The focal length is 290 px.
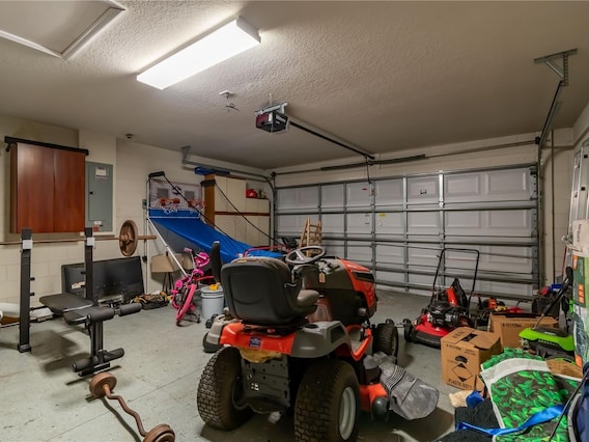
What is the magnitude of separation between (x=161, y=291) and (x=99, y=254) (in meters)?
1.23

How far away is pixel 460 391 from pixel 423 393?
0.55m

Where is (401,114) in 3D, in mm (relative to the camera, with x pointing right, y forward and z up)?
(1400, 3862, 1390)

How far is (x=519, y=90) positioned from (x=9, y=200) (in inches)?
247

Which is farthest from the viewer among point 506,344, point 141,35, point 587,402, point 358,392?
point 506,344

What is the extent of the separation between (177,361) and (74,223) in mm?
2835

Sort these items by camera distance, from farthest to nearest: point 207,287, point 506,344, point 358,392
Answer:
point 207,287, point 506,344, point 358,392

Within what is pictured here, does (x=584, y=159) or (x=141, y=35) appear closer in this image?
(x=141, y=35)

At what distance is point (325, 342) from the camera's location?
157cm

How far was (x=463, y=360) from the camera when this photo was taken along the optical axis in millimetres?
2321

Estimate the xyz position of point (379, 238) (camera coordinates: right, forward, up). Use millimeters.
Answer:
(1730, 6060, -350)

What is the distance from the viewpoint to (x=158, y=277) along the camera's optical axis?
17.7 ft

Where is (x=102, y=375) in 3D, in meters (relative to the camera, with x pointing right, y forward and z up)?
(-1.39, 2.11, -1.11)

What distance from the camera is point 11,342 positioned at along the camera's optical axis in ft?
10.4

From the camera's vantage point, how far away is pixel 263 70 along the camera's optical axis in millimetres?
2675

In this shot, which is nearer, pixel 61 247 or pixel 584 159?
pixel 584 159

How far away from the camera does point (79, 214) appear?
14.0ft

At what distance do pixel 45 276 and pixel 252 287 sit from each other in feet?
13.8

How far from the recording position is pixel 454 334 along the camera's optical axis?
8.39 ft

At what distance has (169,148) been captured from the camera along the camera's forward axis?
566 cm

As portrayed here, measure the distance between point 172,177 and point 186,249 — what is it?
1568 millimetres

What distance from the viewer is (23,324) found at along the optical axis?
9.75 ft

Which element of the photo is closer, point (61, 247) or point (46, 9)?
point (46, 9)
